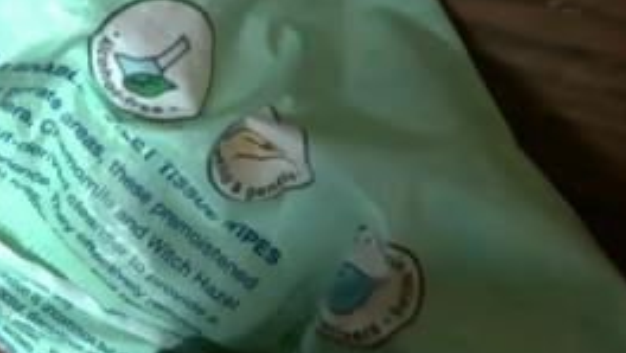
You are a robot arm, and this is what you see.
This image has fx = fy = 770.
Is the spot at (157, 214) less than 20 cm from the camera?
yep
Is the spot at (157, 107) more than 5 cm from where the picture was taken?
yep
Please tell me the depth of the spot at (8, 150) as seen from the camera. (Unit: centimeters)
8.2 cm.
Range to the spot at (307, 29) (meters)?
Maybe 0.075 m.
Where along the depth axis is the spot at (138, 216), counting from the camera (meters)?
Its depth is about 0.078 m.
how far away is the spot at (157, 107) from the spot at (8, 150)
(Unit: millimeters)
roughly 20 mm
